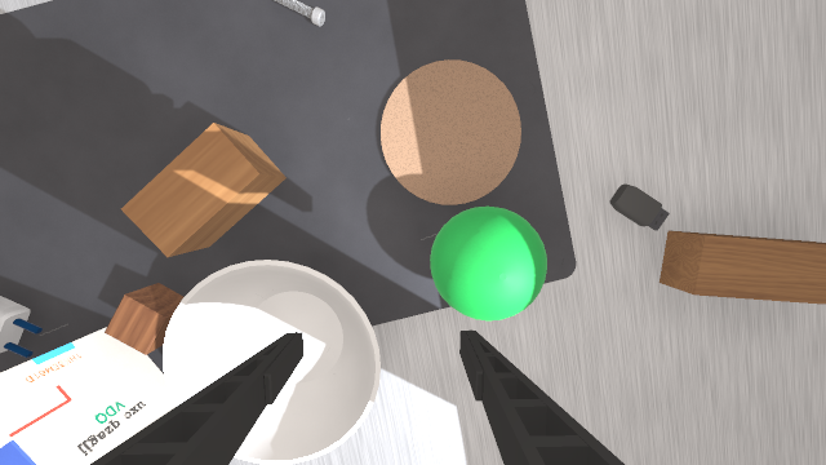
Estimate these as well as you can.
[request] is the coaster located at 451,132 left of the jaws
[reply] No.
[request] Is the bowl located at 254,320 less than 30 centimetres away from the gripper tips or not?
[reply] Yes.
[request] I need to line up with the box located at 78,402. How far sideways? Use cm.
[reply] left 17.5
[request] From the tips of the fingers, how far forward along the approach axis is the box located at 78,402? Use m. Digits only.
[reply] 0.051
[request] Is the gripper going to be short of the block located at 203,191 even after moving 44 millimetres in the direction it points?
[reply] Yes.
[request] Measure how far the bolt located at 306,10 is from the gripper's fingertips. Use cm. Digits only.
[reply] 20.1
